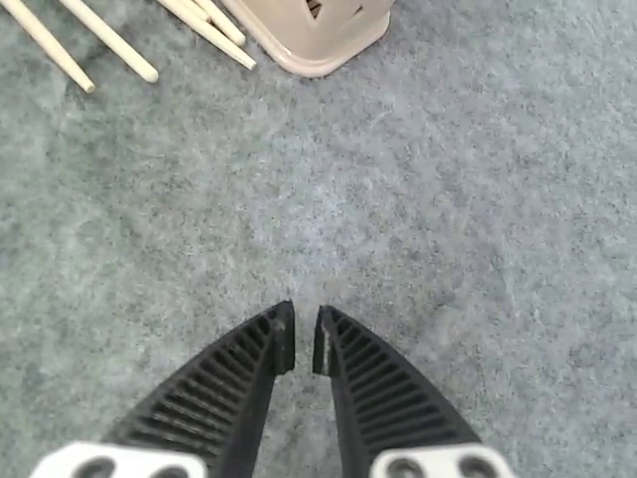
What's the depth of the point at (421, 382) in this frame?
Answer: 9.6 cm
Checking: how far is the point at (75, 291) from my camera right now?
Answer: 14.1 cm
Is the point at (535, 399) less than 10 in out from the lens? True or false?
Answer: true
